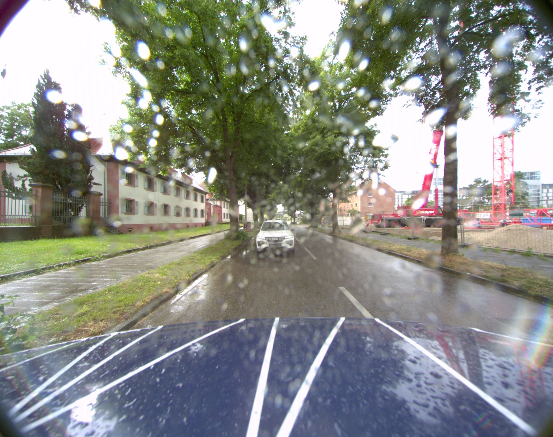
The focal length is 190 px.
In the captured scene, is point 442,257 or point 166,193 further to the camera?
point 166,193

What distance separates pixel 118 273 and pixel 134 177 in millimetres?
19139

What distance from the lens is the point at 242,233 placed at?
503 inches

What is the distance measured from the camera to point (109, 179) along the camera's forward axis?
58.6 ft

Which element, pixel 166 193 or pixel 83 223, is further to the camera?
pixel 166 193

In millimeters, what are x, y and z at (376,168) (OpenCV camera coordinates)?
(8482, -4469, 16664)

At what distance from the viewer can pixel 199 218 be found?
1476 inches

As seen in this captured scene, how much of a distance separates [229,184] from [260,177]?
13178 mm

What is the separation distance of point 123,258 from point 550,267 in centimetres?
1455

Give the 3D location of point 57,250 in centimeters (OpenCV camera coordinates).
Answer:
(-897, 122, 791)

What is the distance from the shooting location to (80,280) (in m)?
5.04

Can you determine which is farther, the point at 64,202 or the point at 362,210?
the point at 362,210

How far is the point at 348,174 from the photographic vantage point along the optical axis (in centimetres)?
2103

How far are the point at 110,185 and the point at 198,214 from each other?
61.8 feet

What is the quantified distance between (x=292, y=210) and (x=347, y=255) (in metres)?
60.6

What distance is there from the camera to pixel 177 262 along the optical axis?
7159mm

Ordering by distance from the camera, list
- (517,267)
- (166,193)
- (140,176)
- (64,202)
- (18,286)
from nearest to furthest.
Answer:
(18,286)
(517,267)
(64,202)
(140,176)
(166,193)

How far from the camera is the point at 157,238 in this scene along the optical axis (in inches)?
521

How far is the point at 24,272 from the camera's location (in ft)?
16.8

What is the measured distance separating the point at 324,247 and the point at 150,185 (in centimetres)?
2263

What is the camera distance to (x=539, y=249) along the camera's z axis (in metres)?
15.8

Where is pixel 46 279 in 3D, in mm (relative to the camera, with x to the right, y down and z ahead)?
(-6087, 1547, 5109)

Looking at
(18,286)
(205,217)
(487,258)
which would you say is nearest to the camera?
(18,286)
